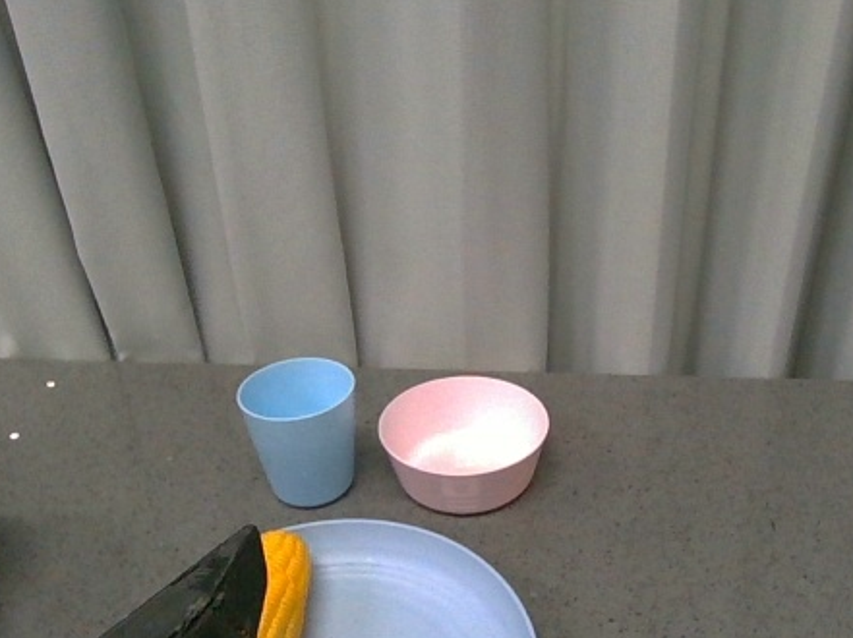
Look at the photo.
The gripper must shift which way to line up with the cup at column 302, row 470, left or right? Left, judging by the image.
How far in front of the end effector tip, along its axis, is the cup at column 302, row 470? 0.333 meters forward.
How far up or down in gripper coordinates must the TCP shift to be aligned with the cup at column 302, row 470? Shift 0.242 meters down.
